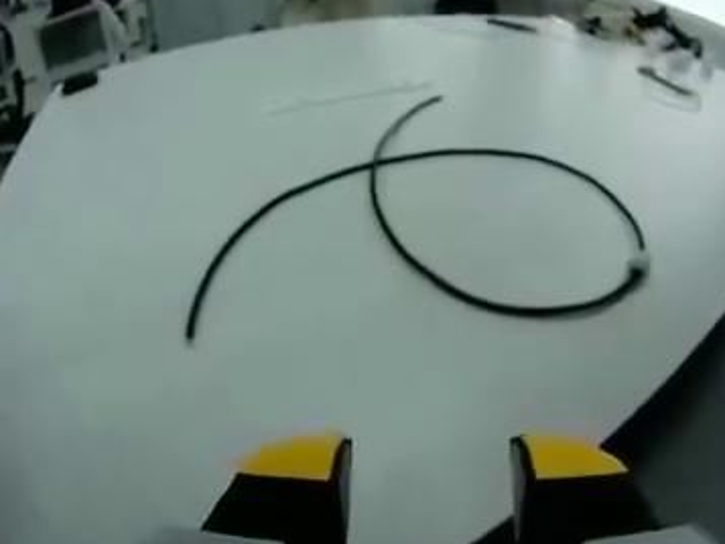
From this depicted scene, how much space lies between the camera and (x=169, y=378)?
0.899 feet

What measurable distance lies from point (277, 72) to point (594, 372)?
720 mm

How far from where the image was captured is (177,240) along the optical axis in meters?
0.382

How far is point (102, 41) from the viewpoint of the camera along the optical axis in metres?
1.808

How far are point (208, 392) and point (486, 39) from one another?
105.6 cm

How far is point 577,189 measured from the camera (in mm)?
438

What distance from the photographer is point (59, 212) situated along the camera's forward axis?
42.3 cm

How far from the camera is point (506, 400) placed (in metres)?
0.259

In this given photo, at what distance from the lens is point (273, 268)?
352mm

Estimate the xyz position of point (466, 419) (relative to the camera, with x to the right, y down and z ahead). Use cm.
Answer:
(6.2, 9.3, 25.1)

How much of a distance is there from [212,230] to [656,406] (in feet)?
1.328

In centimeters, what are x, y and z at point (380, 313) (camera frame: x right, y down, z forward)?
(1.3, 3.1, 31.7)

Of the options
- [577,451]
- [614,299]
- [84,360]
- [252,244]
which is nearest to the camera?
[577,451]

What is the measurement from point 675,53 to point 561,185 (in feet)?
3.744

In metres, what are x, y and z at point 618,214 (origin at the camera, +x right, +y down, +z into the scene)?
(0.276, -0.061, 0.404)

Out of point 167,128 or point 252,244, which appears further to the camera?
point 167,128

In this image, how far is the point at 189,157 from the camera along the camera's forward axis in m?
0.498

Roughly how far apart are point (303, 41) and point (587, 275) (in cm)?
85.9

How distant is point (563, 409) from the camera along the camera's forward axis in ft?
0.819

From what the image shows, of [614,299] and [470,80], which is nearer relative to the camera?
[614,299]

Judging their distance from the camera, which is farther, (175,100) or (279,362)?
(175,100)

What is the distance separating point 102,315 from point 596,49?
1350 millimetres

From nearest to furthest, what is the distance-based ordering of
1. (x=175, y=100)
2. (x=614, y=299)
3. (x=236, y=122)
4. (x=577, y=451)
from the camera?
1. (x=577, y=451)
2. (x=614, y=299)
3. (x=236, y=122)
4. (x=175, y=100)
